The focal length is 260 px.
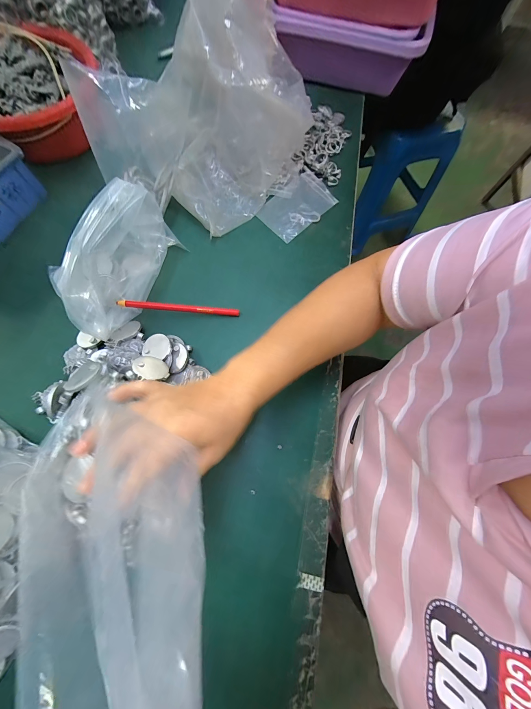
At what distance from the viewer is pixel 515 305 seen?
0.15m

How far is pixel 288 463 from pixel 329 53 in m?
0.68

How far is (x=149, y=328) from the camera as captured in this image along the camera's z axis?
0.36m

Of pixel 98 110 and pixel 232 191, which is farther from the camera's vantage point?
pixel 232 191

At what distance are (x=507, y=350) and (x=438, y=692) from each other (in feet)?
0.64

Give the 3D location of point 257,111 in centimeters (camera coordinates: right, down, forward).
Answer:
(-1.1, -31.3, 33.1)

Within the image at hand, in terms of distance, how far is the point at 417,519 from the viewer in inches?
7.40

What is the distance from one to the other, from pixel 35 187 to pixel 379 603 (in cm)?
66.1

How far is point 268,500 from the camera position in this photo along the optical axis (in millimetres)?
298

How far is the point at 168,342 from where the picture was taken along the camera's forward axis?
327 mm

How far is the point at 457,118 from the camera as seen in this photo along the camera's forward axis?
0.78 meters

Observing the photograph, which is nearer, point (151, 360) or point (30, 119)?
point (151, 360)

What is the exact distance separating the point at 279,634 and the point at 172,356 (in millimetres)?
318

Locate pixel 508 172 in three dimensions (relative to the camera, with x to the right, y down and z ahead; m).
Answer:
(1.029, -0.769, 1.091)

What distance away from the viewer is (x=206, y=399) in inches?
8.77

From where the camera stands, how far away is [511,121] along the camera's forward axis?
1.25m

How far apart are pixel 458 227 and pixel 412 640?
0.939ft

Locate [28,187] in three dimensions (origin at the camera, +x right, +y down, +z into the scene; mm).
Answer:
(-364, -257, 395)

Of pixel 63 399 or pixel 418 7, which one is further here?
pixel 418 7

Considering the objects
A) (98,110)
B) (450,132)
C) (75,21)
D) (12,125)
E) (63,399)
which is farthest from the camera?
(450,132)

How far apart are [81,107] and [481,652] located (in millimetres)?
564

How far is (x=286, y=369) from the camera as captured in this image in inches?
9.56

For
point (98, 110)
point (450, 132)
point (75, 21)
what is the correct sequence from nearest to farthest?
point (98, 110) < point (75, 21) < point (450, 132)
